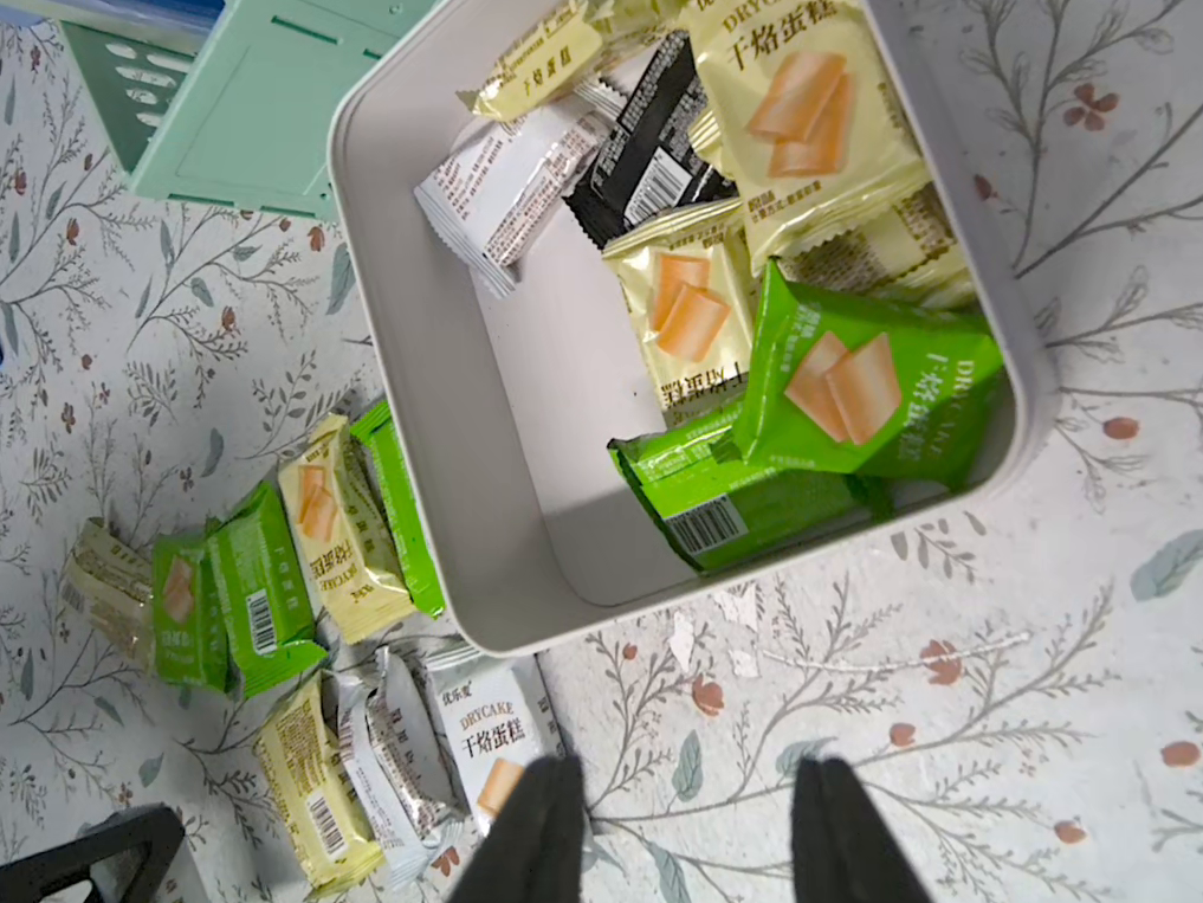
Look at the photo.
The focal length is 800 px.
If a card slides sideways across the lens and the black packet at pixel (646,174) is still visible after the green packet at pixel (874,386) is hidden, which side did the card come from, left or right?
Right
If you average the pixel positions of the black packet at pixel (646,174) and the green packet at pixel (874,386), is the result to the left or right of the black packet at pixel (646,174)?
Right
